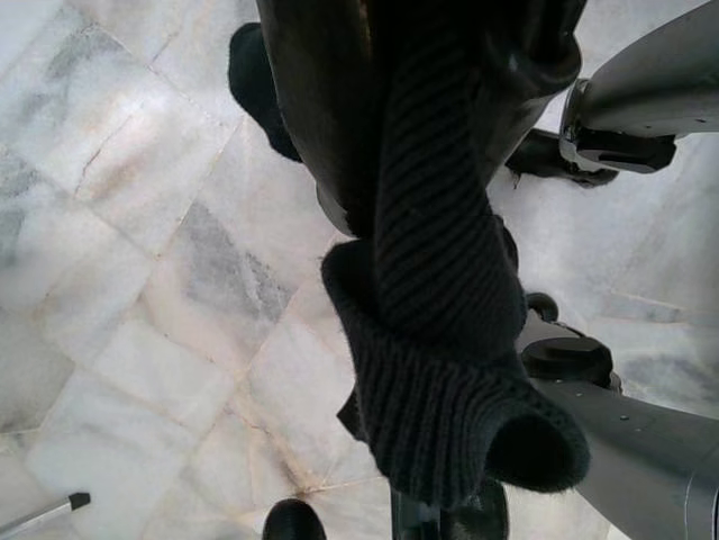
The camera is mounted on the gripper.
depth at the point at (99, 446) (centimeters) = 85.3
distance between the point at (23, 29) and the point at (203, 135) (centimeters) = 36.4
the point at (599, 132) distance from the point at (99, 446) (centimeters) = 96.1
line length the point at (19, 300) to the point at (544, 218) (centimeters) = 95.0
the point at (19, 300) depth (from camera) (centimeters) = 83.2
